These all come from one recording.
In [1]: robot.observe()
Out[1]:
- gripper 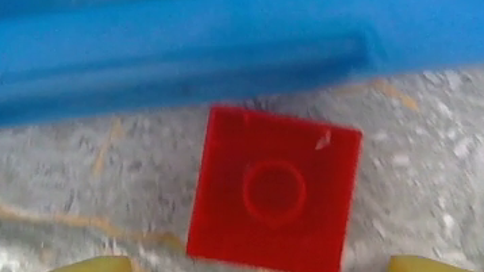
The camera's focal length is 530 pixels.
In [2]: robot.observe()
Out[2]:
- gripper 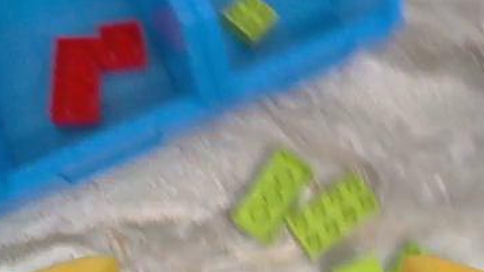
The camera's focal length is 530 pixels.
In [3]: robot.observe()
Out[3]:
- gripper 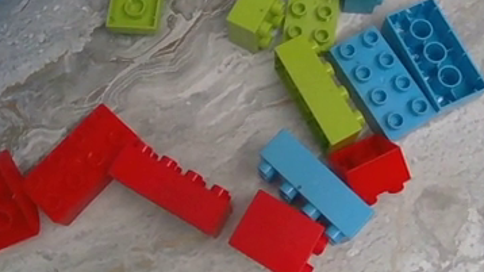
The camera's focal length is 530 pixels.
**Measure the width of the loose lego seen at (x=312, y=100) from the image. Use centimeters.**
approximately 2.3 centimeters

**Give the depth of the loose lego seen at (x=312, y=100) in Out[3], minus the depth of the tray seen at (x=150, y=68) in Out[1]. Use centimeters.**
20.7 centimeters

